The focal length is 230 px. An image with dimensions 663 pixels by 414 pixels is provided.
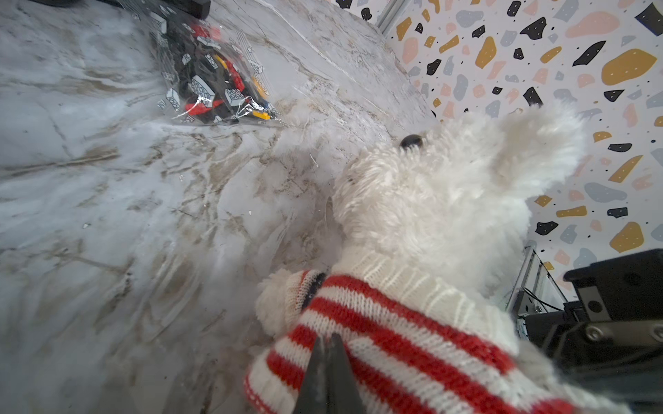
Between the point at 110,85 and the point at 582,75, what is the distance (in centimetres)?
80.3

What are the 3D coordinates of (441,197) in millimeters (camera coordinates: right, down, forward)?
(62, -10, 125)

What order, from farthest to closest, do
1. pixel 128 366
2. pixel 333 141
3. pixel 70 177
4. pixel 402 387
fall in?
pixel 333 141 → pixel 70 177 → pixel 128 366 → pixel 402 387

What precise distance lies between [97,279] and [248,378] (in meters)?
0.111

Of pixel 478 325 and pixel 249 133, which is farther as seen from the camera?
pixel 249 133

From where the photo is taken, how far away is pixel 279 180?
0.793ft

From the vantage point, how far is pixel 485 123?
5.40 inches

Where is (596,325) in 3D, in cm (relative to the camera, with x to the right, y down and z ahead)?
(14.6, 5.4, 12.6)

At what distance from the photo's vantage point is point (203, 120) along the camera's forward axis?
0.666 feet

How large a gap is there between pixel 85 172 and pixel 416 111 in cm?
59.1

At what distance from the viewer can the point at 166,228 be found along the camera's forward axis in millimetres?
167

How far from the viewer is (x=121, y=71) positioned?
0.197 m

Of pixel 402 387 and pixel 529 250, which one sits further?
pixel 529 250

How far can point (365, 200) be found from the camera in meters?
0.133

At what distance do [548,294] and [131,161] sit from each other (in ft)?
2.537

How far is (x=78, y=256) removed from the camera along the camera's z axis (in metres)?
0.136

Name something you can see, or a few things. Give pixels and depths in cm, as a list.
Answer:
- sweater (394, 323): 9.1 cm
- bear (448, 186): 12.6 cm

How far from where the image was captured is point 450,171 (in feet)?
0.421
